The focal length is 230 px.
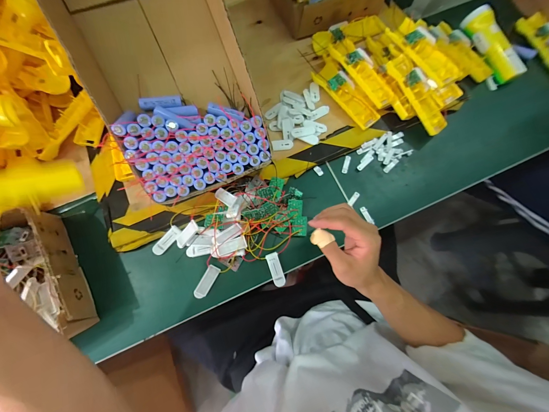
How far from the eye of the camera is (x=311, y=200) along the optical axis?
447mm

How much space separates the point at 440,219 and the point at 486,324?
55.2 centimetres

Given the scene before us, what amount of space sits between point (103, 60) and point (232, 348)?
607mm

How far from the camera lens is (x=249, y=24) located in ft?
1.773

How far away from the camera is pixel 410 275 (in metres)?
1.216

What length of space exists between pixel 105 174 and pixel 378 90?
1.778ft

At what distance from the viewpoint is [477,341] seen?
38.3 cm

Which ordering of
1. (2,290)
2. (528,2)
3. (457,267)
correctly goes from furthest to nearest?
(457,267), (528,2), (2,290)

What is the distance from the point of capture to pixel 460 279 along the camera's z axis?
112.4 centimetres

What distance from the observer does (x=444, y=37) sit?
49.2 centimetres

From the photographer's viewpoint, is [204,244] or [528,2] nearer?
[204,244]

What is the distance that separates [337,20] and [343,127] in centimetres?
24.7

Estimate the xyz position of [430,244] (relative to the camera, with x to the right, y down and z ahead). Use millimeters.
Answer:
(768, 188, 1148)

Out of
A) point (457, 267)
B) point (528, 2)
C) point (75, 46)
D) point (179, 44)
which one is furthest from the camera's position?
point (457, 267)

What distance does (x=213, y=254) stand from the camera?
0.398m

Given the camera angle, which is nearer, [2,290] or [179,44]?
[2,290]

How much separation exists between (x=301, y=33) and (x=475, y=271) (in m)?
1.219

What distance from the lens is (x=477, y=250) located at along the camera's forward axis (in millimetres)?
1067

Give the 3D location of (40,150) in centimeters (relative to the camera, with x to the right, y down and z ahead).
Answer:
(-44.0, -10.4, 43.7)

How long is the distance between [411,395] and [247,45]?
27.14 inches

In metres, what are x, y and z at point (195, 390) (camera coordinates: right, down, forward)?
(-0.336, 0.783, 0.987)

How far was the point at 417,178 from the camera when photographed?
45.5 cm

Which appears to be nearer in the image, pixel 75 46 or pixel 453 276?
pixel 75 46
